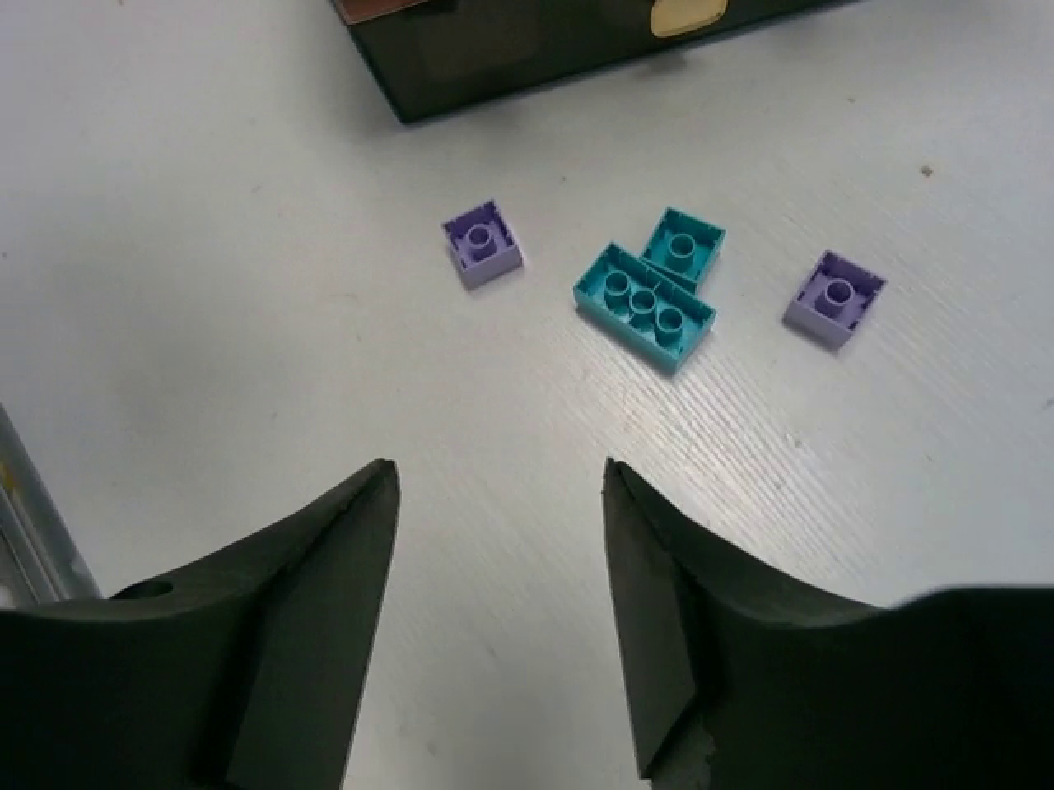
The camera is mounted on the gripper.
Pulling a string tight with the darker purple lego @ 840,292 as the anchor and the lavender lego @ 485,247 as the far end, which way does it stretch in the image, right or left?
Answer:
Left.
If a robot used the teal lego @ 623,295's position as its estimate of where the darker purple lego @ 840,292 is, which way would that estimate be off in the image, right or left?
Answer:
Left.
